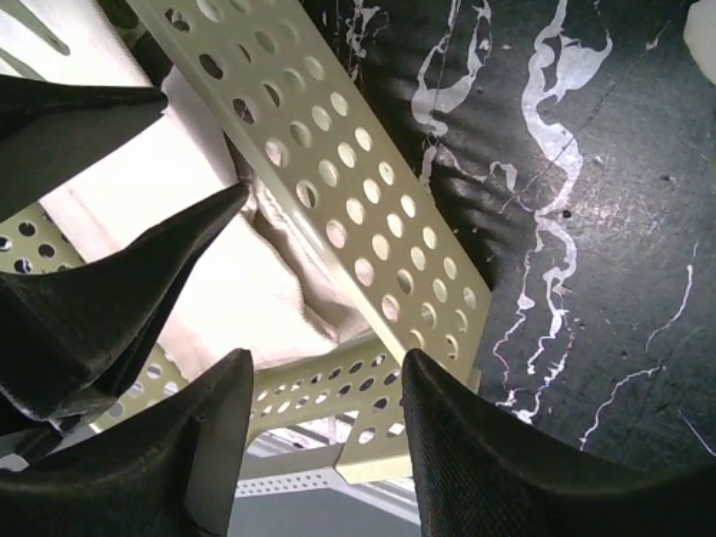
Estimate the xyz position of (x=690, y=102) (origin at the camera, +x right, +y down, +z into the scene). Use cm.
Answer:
(10.3, -5.1, 17.8)

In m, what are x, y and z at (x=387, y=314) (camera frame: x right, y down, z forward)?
(0.009, 0.014, 0.170)

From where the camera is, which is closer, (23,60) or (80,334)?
(80,334)

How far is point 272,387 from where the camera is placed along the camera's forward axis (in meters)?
0.307

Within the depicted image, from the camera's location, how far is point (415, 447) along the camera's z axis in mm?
124

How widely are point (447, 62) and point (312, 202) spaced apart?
0.258 ft

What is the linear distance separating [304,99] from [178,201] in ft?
0.317

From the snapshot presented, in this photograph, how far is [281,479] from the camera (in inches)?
9.32

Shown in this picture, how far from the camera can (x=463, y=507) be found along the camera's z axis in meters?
0.080

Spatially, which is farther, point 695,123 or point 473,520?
point 695,123

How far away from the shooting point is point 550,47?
0.185 meters

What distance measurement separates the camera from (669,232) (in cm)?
20.2

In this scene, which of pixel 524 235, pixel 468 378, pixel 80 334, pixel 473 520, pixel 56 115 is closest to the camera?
pixel 473 520

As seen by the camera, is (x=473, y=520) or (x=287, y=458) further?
(x=287, y=458)

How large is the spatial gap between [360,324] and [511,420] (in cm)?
18.0

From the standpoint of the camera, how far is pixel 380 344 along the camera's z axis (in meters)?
0.274

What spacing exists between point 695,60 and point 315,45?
12.0 cm

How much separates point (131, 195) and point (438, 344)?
0.167 m

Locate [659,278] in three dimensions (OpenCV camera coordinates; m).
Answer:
(0.112, 0.004, 0.212)

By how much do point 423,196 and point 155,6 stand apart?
0.118 meters

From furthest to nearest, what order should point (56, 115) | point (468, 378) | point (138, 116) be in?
point (468, 378) → point (138, 116) → point (56, 115)

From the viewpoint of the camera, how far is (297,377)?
298 millimetres

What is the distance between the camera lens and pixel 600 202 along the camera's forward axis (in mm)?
206
